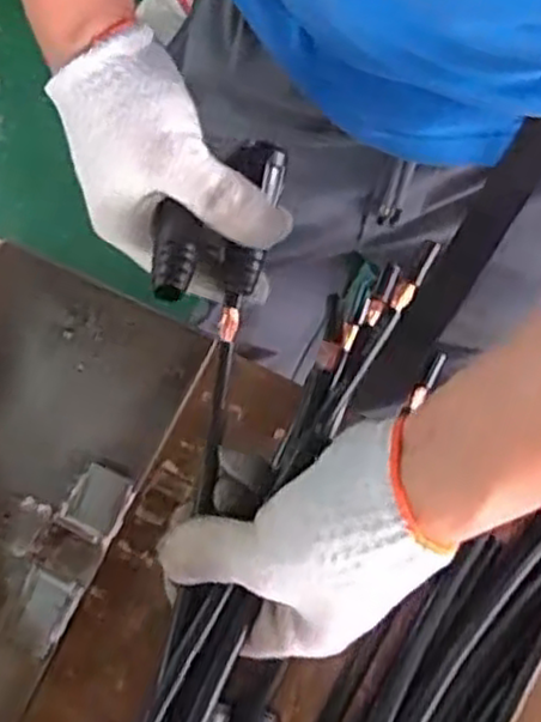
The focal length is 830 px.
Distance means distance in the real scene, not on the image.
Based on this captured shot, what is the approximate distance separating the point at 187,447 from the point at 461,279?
0.202 m

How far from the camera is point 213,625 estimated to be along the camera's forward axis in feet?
1.395

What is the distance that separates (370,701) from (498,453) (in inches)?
7.95

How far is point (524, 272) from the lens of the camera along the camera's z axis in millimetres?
572

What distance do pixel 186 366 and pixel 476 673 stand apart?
9.31 inches

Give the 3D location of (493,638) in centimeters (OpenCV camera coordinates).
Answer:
(11.9, 14.3, 48.3)

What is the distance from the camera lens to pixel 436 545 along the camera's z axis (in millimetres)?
360

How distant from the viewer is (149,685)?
1.644ft

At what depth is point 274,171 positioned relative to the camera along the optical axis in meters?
0.427

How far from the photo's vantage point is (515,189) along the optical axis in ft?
1.481

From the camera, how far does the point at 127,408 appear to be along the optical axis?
0.538m

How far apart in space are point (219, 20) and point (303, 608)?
37.5 centimetres

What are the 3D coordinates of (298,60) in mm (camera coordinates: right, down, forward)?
(18, -187, 491)

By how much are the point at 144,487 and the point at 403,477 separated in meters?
0.217

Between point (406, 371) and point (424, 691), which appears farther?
point (406, 371)

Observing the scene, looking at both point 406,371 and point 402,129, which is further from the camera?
point 406,371

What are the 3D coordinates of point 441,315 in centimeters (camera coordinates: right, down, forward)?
(10.8, -3.2, 53.7)

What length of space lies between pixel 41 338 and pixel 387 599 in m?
0.288

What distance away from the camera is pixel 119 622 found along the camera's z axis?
50.8 cm

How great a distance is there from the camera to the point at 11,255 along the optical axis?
571 mm
